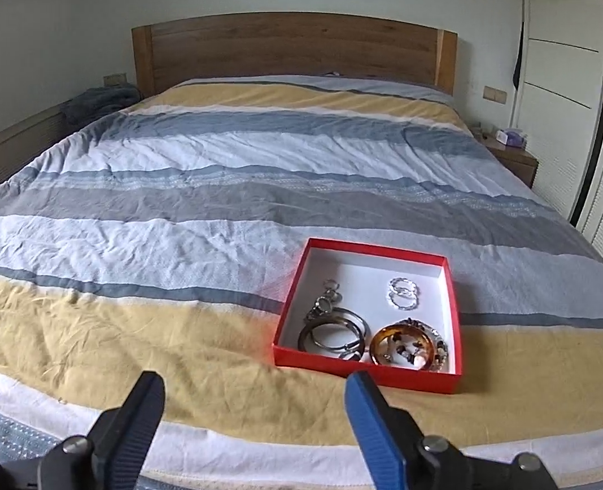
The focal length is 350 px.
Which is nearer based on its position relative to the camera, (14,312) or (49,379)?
(49,379)

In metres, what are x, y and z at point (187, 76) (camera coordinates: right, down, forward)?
(-0.628, -1.004, 1.781)

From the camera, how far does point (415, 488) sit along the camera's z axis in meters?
0.062

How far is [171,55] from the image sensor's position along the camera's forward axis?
1.716 metres

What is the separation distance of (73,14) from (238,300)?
2.325 metres

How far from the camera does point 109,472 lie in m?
0.056

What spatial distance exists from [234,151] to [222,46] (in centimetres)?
120.2

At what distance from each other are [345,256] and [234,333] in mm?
204

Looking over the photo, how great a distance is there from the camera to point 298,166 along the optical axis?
2.705 ft

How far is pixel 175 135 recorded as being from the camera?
1082 mm

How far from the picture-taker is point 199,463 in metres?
0.246

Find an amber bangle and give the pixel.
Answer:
[401, 347]

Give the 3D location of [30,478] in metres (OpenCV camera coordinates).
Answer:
(-0.061, 0.053, 0.047)

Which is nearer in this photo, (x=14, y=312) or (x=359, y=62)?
(x=14, y=312)

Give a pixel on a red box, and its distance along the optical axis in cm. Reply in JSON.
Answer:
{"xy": [411, 378], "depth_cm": 32.3}

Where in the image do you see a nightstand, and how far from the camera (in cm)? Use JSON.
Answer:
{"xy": [512, 153], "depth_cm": 162.5}

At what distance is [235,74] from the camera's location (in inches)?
69.84

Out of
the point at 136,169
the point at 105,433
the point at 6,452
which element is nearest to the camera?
the point at 105,433

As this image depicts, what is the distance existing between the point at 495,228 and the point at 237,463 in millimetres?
634

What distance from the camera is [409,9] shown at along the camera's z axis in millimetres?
1570
